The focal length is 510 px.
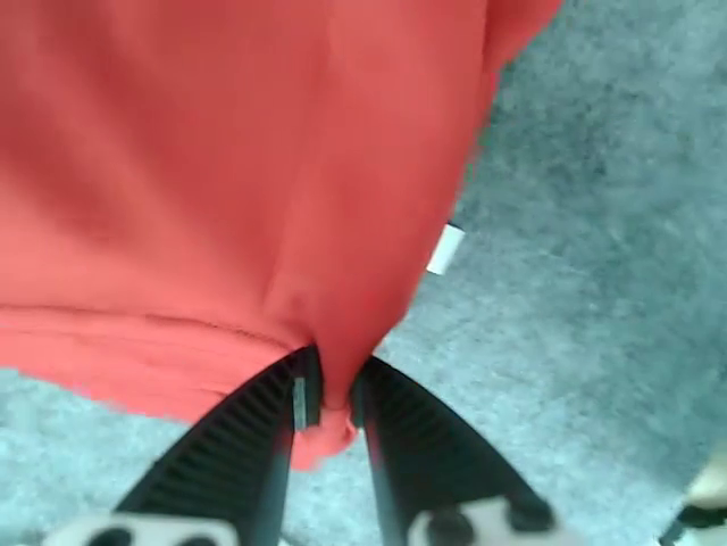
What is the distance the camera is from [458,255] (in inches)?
5.84

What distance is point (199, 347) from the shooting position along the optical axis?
0.14 metres

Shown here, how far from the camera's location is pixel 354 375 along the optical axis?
0.13m

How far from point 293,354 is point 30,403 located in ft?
0.32

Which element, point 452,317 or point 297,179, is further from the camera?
point 452,317

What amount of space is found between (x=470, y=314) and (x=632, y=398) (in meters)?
0.06

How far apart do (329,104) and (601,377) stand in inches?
4.78

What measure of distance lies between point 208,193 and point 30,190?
0.04m

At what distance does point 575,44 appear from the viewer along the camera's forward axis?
0.416 feet

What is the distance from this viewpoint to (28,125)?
0.389ft

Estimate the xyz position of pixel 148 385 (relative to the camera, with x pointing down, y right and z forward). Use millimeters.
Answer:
(31, -61, 146)

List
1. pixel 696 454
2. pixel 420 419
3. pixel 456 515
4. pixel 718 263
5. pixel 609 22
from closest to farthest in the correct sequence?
pixel 456 515, pixel 420 419, pixel 609 22, pixel 718 263, pixel 696 454

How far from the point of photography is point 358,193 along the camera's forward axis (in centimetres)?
12.6

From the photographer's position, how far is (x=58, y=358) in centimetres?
14.2

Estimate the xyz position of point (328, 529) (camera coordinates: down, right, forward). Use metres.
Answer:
(0.094, -0.012, 0.189)

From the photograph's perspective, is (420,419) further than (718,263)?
No

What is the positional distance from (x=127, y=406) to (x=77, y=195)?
0.07 metres

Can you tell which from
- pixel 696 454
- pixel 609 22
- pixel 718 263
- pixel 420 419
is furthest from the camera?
pixel 696 454

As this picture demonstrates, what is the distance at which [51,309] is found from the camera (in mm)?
138

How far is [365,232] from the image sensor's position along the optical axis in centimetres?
13.0

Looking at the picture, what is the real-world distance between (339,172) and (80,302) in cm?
7.7

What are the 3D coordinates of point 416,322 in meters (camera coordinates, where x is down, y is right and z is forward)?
(0.015, 0.017, 0.157)

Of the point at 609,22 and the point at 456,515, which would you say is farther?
the point at 609,22
